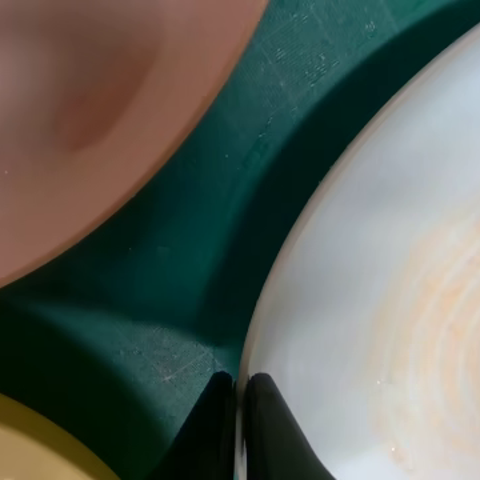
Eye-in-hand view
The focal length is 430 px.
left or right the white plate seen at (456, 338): Right.
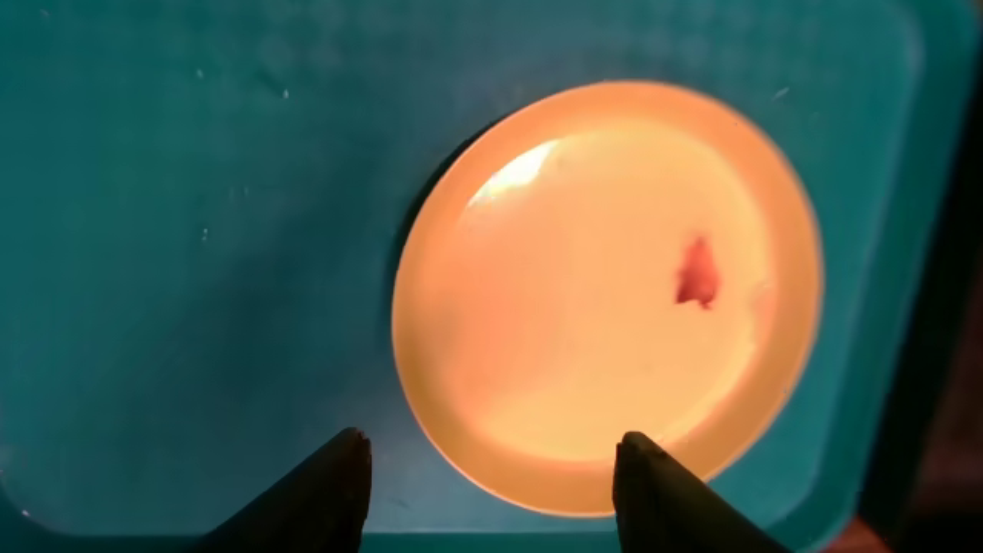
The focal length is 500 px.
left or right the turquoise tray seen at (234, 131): Left.
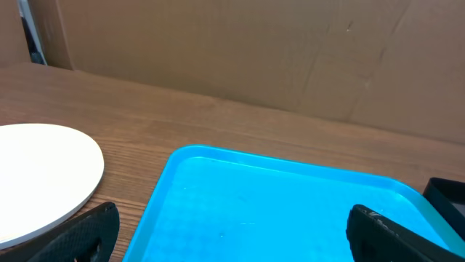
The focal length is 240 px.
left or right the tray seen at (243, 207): Right.
